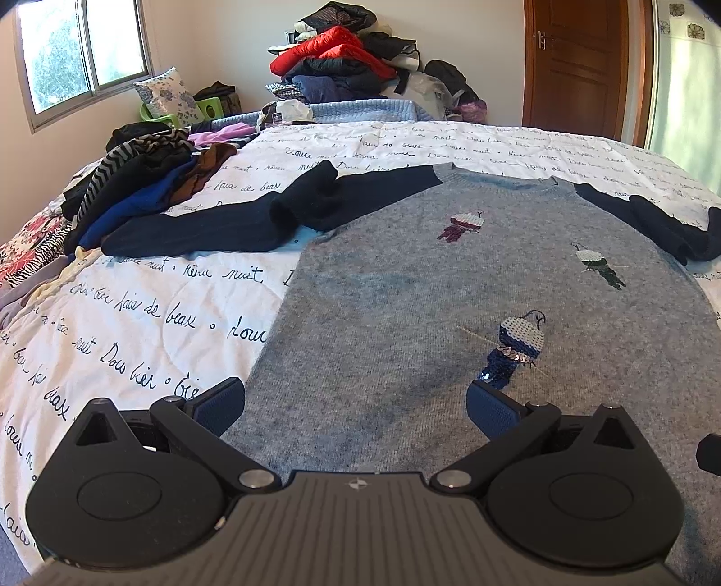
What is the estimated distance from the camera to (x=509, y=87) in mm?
1928

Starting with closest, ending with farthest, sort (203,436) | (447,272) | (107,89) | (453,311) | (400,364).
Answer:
(203,436), (400,364), (453,311), (447,272), (107,89)

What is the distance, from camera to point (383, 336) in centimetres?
23.4

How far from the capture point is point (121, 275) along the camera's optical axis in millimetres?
334

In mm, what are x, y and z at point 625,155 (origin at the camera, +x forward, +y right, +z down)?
(531, 623, -337)

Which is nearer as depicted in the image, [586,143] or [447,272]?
[447,272]

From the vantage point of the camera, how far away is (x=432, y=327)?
0.23m

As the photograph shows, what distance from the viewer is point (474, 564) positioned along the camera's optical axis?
37 mm

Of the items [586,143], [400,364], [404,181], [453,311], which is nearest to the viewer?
[400,364]

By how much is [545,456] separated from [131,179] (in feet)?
1.97

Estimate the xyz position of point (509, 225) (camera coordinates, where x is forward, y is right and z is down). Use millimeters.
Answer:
(329, 165, -82)

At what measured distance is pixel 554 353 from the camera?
0.20 metres

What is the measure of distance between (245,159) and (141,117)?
6.525 feet

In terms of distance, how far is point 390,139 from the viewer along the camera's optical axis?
0.60 m

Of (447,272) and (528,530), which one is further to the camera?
(447,272)

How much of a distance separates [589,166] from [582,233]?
306 millimetres

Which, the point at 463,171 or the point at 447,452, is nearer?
the point at 447,452

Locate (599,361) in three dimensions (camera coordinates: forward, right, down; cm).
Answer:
(18.9, 17.2, 4.2)

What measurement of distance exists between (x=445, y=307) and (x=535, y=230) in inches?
6.48

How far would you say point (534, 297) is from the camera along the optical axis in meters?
0.24

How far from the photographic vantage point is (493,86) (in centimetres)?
195.5

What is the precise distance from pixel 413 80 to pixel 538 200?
1830 mm

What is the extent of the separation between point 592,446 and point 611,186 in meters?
0.55
